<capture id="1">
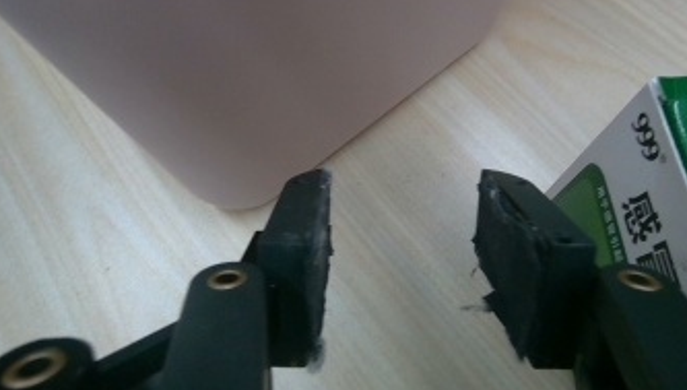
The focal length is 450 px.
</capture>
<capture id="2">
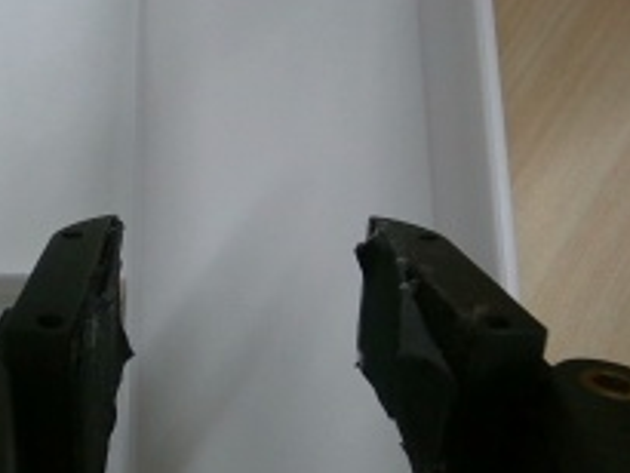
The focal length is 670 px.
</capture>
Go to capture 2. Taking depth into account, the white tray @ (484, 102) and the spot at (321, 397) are 7.6 cm apart.
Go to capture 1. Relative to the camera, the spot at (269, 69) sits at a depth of 10.8 cm.
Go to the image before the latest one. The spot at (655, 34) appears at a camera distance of 18.7 cm.
